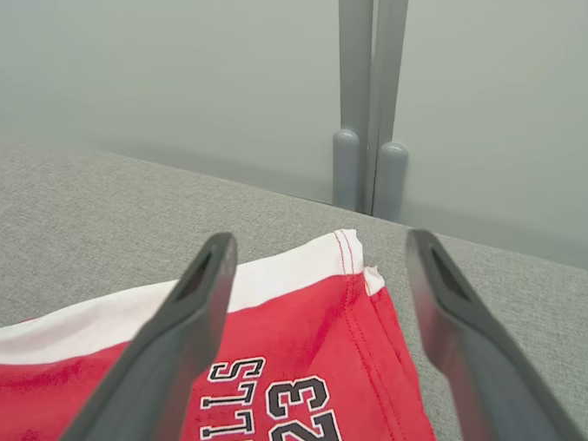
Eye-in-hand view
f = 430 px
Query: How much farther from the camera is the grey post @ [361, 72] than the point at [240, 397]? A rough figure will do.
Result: The grey post @ [361, 72] sits 31 centimetres further back.
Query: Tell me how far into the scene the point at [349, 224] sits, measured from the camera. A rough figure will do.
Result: About 33 centimetres.
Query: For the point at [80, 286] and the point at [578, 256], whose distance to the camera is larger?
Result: My answer is the point at [578, 256].
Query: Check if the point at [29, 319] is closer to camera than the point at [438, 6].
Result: Yes.
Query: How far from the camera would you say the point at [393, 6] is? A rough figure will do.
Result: It's roughly 45 centimetres from the lens.
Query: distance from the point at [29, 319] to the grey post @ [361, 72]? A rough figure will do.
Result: approx 43 centimetres
